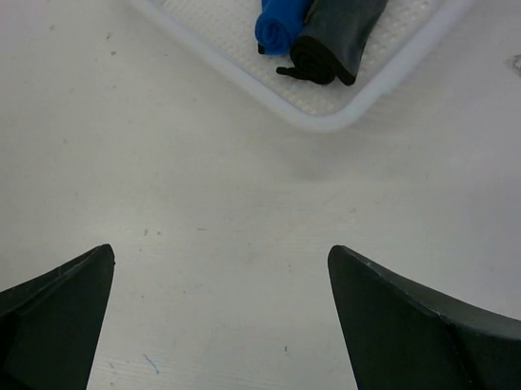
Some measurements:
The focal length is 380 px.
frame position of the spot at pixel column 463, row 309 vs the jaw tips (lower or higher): lower
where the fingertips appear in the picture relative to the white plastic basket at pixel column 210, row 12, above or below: below
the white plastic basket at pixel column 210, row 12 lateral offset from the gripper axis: left: 0.6 inches
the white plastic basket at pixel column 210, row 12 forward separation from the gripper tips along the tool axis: 14.8 inches
